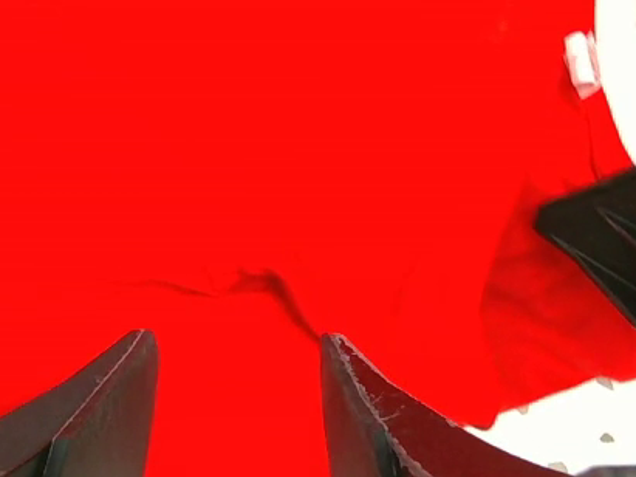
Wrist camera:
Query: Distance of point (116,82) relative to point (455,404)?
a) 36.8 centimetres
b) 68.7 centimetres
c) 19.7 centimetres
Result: c) 19.7 centimetres
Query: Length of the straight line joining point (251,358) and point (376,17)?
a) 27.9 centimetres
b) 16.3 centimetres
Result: b) 16.3 centimetres
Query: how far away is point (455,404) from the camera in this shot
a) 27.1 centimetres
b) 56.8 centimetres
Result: a) 27.1 centimetres
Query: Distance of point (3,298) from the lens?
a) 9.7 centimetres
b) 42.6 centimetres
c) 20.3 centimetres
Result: c) 20.3 centimetres
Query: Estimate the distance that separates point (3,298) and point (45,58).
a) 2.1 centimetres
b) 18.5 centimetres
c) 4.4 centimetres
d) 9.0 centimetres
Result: d) 9.0 centimetres
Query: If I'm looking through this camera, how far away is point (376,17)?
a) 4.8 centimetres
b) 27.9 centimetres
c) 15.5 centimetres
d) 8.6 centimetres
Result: b) 27.9 centimetres
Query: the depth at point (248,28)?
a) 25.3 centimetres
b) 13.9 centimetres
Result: a) 25.3 centimetres
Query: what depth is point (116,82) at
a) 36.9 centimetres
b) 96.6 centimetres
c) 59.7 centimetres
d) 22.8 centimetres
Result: d) 22.8 centimetres
